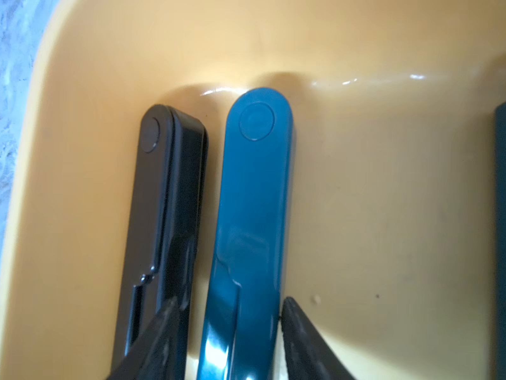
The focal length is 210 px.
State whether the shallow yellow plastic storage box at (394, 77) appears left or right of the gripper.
Right.
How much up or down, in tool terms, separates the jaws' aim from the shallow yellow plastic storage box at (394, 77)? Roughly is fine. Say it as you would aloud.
Three inches up.
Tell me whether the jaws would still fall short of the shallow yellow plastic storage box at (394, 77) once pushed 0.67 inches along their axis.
Yep.
